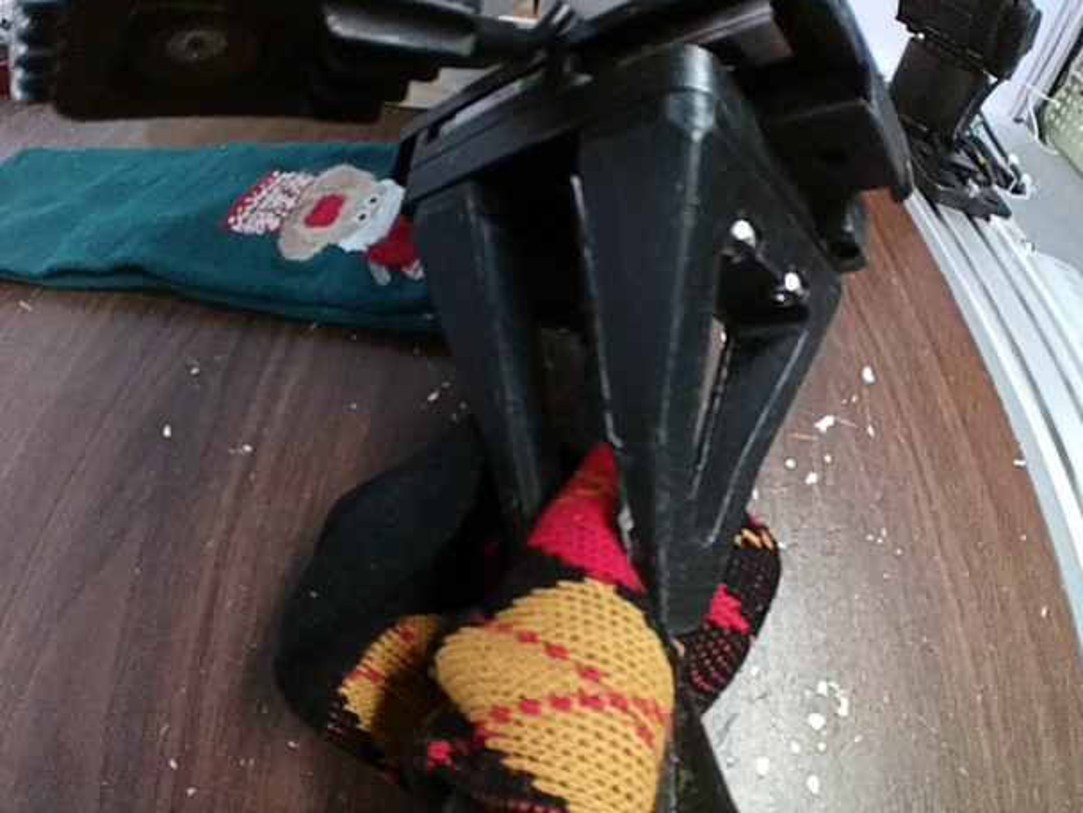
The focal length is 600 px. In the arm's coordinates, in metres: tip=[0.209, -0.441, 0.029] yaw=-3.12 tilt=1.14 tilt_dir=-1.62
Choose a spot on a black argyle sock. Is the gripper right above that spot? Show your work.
Black argyle sock: at (553, 671)
Where the gripper would land: (591, 708)
Gap right in the image ≈ -0.010 m
Gap up in the image ≈ -0.002 m
Image right, in the arm's axes = (cos(yaw), sin(yaw)) = (cos(-3.12), sin(-3.12)) = (-1.000, -0.022)
Image up, in the arm's axes = (-sin(yaw), cos(yaw)) = (0.022, -1.000)
Move = gap right · image right + gap up · image up = -0.010 · (-1.000, -0.022) + (-0.002) · (0.022, -1.000) = (0.010, 0.002) m
Goal = tip + move = (0.209, -0.441) + (0.010, 0.002) = (0.219, -0.439) m
Distance to move = √(0.010² + 0.002²) = 0.010 m
Lined up (within 0.02 m)? 0.010 < 0.02, so yes
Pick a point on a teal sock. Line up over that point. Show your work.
Teal sock: at (162, 225)
Where the gripper would land: (591, 708)
Gap right in the image ≈ -0.145 m
Gap up in the image ≈ 0.127 m
Image right, in the arm's axes = (cos(yaw), sin(yaw)) = (cos(-3.12), sin(-3.12)) = (-1.000, -0.022)
Image up, in the arm's axes = (-sin(yaw), cos(yaw)) = (0.022, -1.000)
Move = gap right · image right + gap up · image up = -0.145 · (-1.000, -0.022) + 0.127 · (0.022, -1.000) = (0.148, -0.124) m
Goal = tip + move = (0.209, -0.441) + (0.148, -0.124) = (0.357, -0.565) m
Distance to move = √(0.148² + (-0.124)²) = 0.193 m
Lined up to begin with (within 0.02 m)? 0.193 ≥ 0.02, so no
